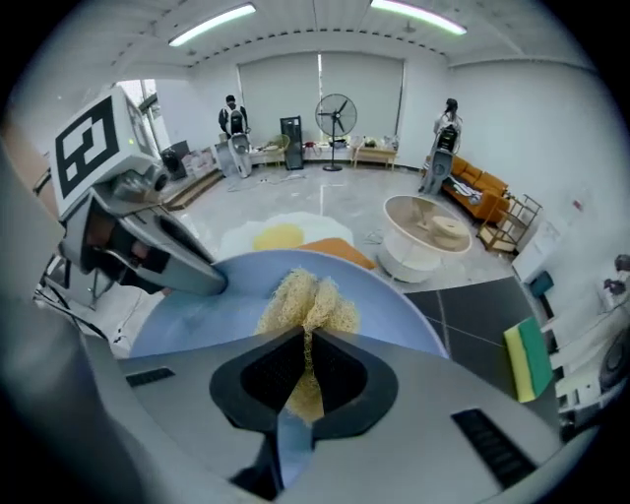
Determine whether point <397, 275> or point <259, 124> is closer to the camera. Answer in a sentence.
Point <397, 275> sits closer.
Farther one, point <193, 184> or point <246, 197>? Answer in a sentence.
Point <193, 184> is the more distant one.
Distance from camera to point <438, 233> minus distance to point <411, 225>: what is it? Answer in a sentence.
Depth difference is -40 centimetres.
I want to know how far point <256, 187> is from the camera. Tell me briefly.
Estimated at 221 centimetres.
